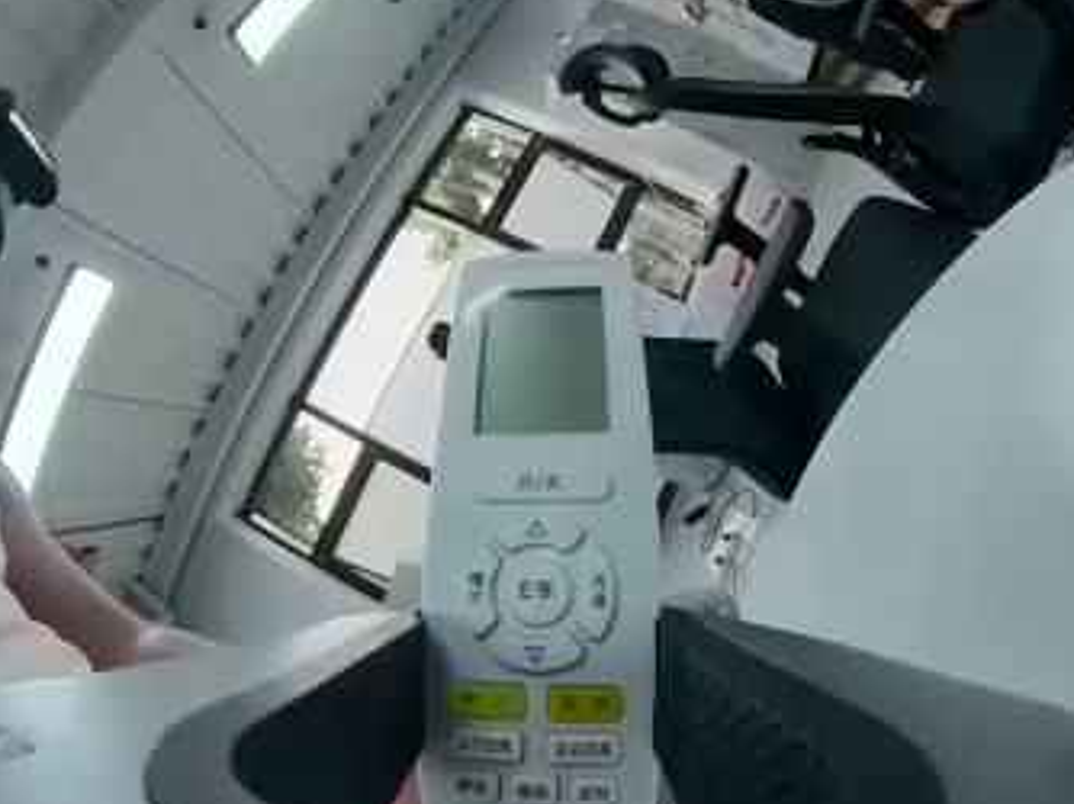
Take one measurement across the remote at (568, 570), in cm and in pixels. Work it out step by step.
Real size ≈ 4.9 cm
Edges: (419, 570), (660, 570)
Size in the image = 660 − 419 = 241 px
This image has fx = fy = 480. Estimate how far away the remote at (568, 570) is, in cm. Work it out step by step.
Depth = focal length × real size ÷ size in the image = 480 × 4.9 ÷ 241 = 9.8 cm
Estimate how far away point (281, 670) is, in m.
0.062
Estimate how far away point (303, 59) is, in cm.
222.9
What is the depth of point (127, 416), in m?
2.129
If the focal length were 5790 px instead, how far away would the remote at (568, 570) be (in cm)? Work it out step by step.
Depth = focal length × real size ÷ size in the image = 5790 × 4.9 ÷ 241 = 117.7 cm
